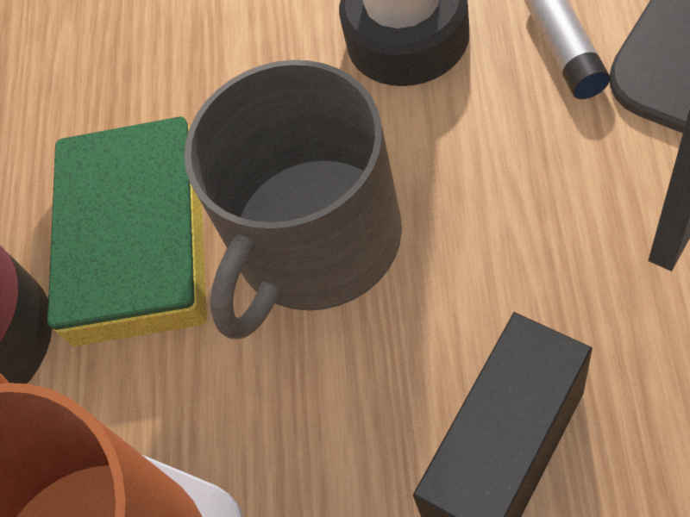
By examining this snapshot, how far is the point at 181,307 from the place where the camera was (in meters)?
0.462

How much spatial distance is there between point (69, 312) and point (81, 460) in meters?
0.108

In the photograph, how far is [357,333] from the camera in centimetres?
46.9

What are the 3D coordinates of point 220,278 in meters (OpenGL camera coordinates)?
(-0.054, -0.009, -0.411)

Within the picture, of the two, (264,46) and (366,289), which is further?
(264,46)

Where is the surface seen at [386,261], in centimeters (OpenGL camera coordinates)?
(2.1, -0.2, -47.5)

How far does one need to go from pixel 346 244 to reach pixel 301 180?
9.0 centimetres

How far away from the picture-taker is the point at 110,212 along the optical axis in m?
0.490

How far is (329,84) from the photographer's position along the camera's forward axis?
1.471 feet

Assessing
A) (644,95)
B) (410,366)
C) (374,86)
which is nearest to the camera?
(410,366)

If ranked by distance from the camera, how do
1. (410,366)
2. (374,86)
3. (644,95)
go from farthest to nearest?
1. (374,86)
2. (644,95)
3. (410,366)

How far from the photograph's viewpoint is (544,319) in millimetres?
458

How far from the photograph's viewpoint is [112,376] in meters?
0.479

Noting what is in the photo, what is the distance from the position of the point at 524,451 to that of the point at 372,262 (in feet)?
0.422

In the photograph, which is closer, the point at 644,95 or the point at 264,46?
the point at 644,95

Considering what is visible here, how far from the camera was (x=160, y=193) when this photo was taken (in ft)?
1.610

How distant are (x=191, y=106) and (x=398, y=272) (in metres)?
0.165

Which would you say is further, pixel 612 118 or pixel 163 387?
pixel 612 118

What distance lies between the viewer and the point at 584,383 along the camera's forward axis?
418 mm

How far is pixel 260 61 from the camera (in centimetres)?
55.8

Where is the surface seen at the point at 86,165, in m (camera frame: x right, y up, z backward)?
(-0.137, 0.050, -0.507)

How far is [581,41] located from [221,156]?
0.654 feet

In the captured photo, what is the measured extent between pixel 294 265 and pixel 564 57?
0.190 m
